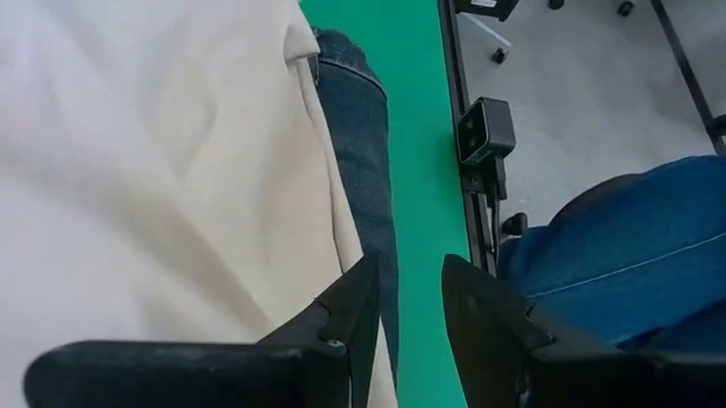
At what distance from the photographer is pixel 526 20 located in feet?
5.646

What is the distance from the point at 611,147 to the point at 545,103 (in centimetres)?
33.6

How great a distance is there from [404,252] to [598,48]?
6.509 feet

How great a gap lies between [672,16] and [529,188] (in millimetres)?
1518

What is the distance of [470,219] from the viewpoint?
323 mm

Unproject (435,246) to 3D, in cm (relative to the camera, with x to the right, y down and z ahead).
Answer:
(5.7, 3.2, 30.7)

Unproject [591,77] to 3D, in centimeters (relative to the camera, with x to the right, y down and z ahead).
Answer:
(103.1, -59.6, 166.4)

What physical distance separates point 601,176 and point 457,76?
1.383m

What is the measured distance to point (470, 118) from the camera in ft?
1.044

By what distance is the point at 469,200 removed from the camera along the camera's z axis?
1.080 feet

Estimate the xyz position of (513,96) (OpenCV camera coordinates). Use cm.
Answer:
(61.3, -46.3, 152.4)

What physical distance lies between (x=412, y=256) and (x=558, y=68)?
1.716m

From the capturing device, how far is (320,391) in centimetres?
4.3

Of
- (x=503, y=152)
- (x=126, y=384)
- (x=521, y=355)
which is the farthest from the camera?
(x=503, y=152)

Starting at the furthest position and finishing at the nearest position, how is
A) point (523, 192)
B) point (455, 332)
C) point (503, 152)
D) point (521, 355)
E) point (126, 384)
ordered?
point (523, 192)
point (503, 152)
point (455, 332)
point (521, 355)
point (126, 384)

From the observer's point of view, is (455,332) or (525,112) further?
(525,112)

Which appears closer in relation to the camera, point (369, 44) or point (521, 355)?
point (521, 355)

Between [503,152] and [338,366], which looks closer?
[338,366]

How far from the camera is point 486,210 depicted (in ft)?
1.082

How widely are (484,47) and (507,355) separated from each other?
1.770 m

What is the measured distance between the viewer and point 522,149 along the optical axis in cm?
143.2

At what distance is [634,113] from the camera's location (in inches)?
64.33

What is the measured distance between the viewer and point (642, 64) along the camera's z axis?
1769 mm
